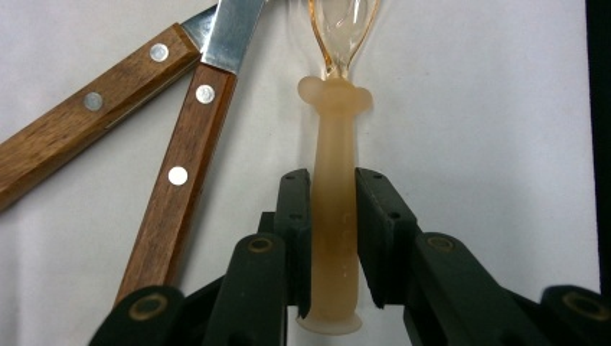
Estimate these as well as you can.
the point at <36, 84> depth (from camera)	11.3 centimetres.
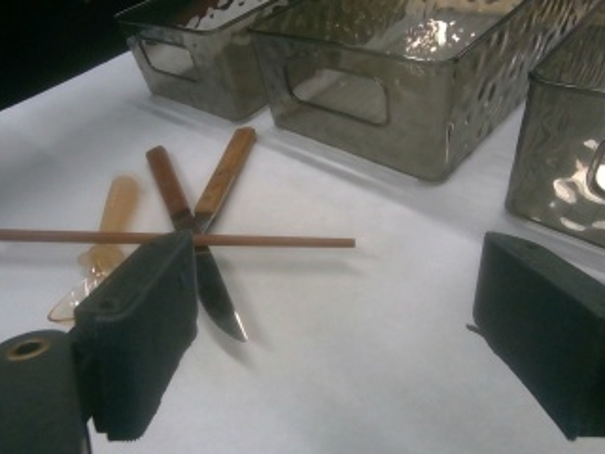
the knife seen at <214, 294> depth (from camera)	20.3 centimetres.
